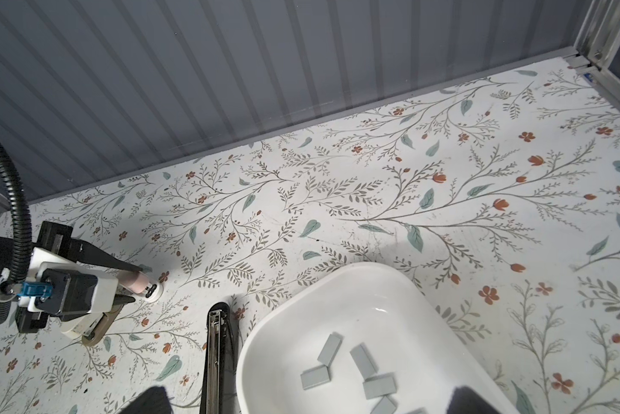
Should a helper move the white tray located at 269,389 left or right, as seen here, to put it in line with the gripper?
Right.
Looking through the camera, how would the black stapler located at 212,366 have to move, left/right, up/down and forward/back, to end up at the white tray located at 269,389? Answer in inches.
2.4in right, 0.2in down and 1.2in back.
